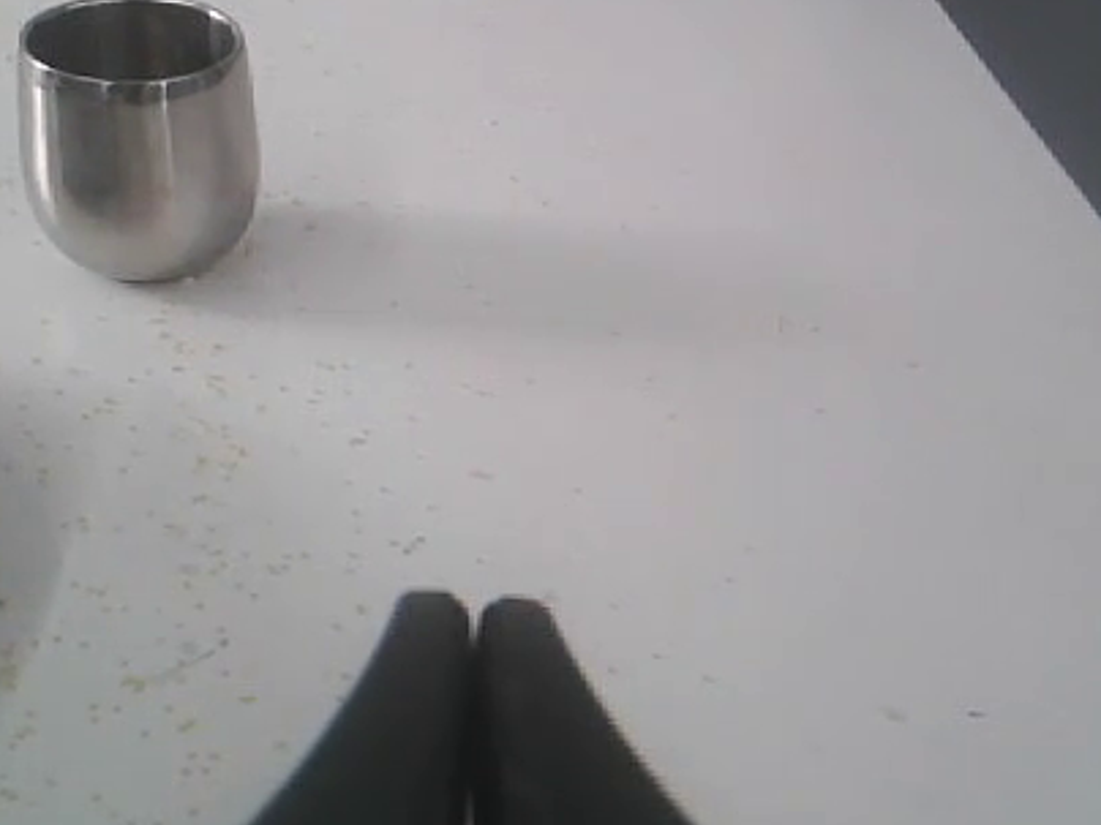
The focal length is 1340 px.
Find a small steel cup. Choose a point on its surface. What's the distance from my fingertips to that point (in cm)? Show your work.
Where the fingertips would meet: pixel (468, 695), depth ≈ 12.0 cm
Small steel cup: pixel (134, 104), depth ≈ 40.5 cm
Ahead = object depth − fingertip depth = 40.5 − 12.0 = 28.5 cm
Right of the fingertips ≈ -10.2 cm
Down from the fingertips ≈ -10.2 cm
Distance = √(ahead² + right² + down²) = √(28.5² + (-10.2)² + (-10.2)²) = 31.9 cm
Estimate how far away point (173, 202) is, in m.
0.427
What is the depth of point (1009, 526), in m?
0.378
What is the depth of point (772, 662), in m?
0.335
